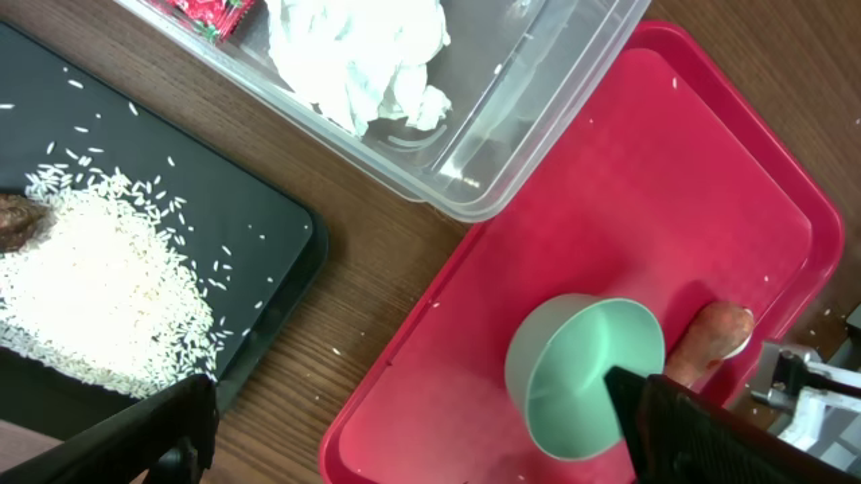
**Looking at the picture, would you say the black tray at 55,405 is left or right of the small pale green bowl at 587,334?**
left

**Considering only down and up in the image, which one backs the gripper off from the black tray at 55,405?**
up

